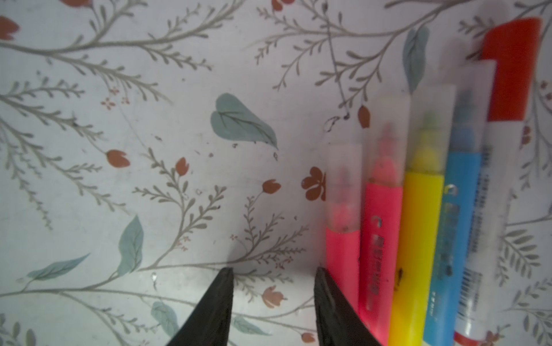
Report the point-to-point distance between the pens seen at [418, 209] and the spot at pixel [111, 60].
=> 147 mm.
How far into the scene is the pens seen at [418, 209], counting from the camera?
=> 88 mm.
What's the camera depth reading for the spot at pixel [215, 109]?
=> 86 mm.
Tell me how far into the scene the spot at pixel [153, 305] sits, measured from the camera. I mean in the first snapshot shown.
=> 96 mm.
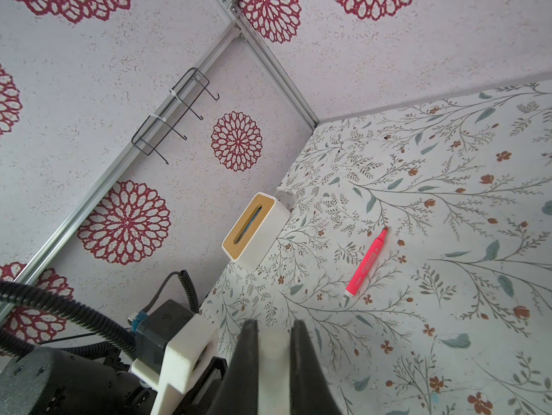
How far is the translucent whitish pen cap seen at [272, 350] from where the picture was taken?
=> 79 mm.
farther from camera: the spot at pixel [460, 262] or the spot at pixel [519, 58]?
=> The spot at pixel [519, 58].
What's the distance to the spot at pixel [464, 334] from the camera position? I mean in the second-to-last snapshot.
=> 98 mm.
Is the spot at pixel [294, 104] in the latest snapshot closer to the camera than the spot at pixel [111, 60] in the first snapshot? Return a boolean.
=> False
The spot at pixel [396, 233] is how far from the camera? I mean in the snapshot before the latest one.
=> 88 mm.
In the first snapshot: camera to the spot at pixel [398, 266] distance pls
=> 96 mm.
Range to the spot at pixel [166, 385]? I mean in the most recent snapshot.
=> 151 mm.
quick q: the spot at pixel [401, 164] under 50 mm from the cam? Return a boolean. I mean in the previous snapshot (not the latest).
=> False
